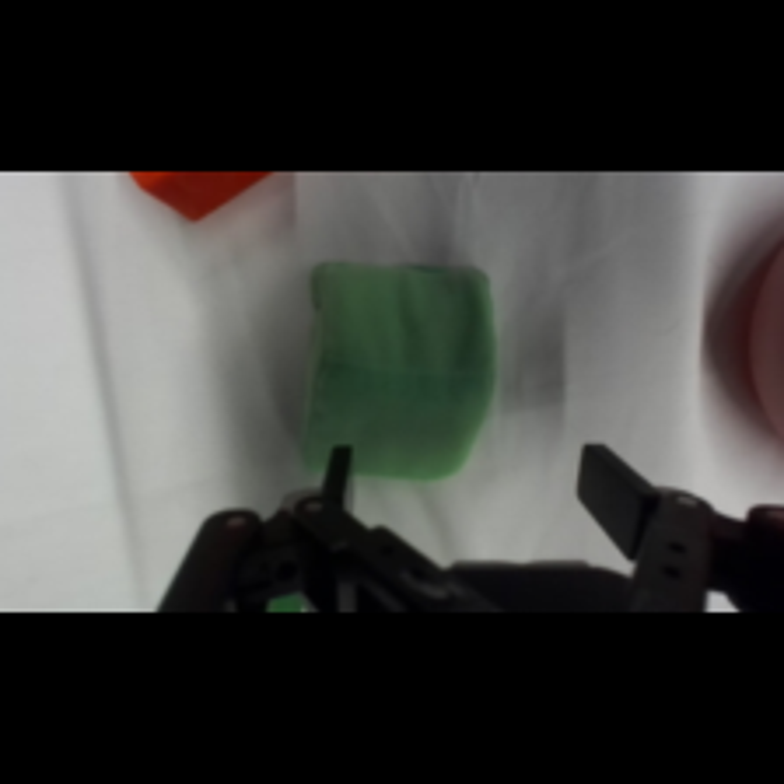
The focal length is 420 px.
<question>How much distance separates the camera from the orange block at (x=194, y=194)?</question>
<answer>16.4 cm.</answer>
<question>Calculate the distance from the orange block at (x=194, y=194) to the small green cube at (x=404, y=358).</question>
<answer>10.3 cm.</answer>
<question>Camera distance of the small green cube at (x=404, y=358)?</question>
<answer>16.5 cm.</answer>
<question>Wider than 4 cm? I mean the small green cube at (x=404, y=358). Answer yes or no.</question>
<answer>Yes.</answer>
